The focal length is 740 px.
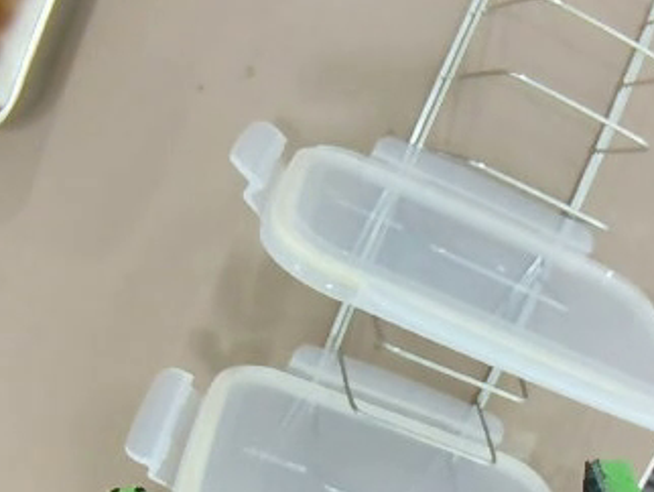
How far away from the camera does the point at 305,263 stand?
9.55 inches

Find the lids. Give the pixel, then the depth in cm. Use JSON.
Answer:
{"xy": [480, 289], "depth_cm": 26.9}

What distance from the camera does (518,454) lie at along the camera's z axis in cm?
40.0

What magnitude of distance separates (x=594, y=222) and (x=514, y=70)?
0.305 ft

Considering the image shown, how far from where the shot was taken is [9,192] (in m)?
0.380

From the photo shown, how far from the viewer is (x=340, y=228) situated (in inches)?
10.53

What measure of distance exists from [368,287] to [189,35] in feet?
0.645

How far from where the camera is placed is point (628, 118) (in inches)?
14.91

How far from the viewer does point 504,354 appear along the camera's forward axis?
0.243m

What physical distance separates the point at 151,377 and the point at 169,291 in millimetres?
48

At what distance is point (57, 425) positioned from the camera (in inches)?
15.47

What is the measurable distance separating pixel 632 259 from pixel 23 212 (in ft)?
1.105

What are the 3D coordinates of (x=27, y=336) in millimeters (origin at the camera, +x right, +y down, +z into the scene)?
(-168, 47, 388)

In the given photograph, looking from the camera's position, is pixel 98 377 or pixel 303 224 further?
pixel 98 377

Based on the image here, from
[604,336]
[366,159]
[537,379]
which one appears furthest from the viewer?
[366,159]

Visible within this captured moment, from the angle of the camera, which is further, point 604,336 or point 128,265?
point 128,265

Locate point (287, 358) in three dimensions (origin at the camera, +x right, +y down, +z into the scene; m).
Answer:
(-0.021, 0.059, 0.389)

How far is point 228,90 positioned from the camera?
37.3cm
